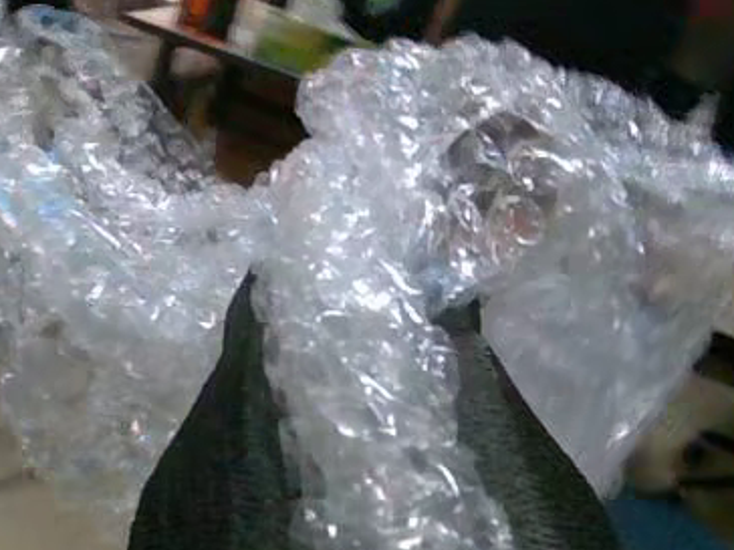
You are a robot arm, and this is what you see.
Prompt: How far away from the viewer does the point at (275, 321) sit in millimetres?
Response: Close to 76 millimetres.

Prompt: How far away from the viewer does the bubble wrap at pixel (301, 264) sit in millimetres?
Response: Close to 80 millimetres.

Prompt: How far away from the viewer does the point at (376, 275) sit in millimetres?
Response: Close to 78 millimetres.

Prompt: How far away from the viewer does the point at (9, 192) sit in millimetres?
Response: Close to 118 millimetres.

